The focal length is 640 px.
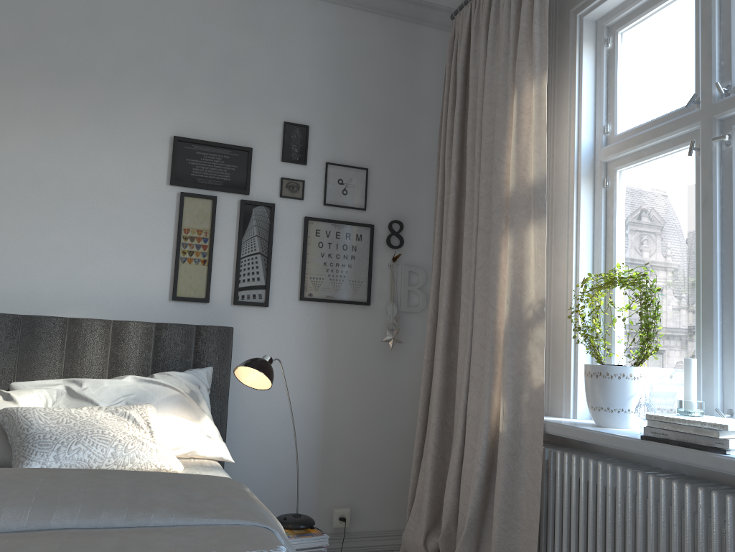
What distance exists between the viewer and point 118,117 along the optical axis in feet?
9.47

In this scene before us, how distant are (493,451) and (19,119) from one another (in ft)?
7.96

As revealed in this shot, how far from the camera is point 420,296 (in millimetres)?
3318

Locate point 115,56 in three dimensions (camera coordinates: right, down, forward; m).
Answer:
(-1.15, -1.05, 2.90)

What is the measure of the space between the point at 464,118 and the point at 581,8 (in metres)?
0.68

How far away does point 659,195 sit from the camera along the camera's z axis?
7.43 feet

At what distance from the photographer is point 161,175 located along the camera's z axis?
293 cm

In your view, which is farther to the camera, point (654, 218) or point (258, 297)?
point (258, 297)

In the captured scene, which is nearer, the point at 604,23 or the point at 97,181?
the point at 604,23

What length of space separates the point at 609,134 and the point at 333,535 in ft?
7.19

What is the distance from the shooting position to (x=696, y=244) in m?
2.07

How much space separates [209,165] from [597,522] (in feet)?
7.25

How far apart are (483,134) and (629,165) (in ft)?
2.02

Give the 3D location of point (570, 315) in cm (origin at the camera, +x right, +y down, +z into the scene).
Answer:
(74, 10, 233)

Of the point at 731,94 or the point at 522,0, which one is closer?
the point at 731,94

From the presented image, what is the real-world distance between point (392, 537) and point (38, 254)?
2.11 metres

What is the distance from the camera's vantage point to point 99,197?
9.29 ft

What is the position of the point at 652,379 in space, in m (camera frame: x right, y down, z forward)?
(1.00, 0.32, 2.23)

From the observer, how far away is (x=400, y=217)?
3336 millimetres

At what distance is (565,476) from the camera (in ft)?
7.26

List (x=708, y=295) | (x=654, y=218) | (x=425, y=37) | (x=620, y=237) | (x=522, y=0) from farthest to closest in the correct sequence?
(x=425, y=37) > (x=522, y=0) > (x=620, y=237) > (x=654, y=218) > (x=708, y=295)

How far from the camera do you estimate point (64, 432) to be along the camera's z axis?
79.1 inches

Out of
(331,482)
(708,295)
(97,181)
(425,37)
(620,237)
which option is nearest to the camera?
(708,295)
